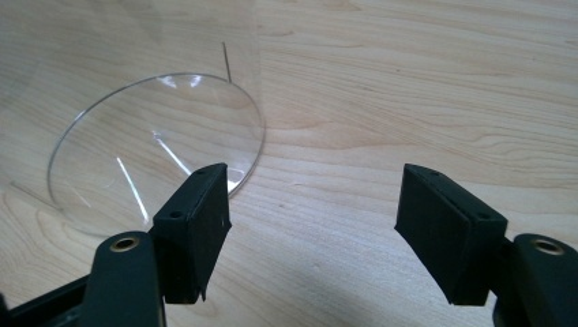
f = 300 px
1. Let me know the depth of the spot at [100, 211]. I need it in meters. Reply in plain English.
0.166 m from the camera.
2. how much farther is the spot at [49, 22] compared to the spot at [87, 192]
I need it in meters. Reply in plain English.
Just about 0.124 m.
3. Estimate, in the real 3D scene, the distance from the spot at [142, 248] to the spot at [100, 211]. I need it in meters. Reply in plain English.
Around 0.128 m.
4. How far does the camera sit from the spot at [192, 48] (meters)? Reply in plain English.
I'd estimate 0.258 m.
5. Tell me the distance between the spot at [299, 232] and the spot at [49, 22]. I need it in meters. Reply in plain English.
Approximately 0.338 m.
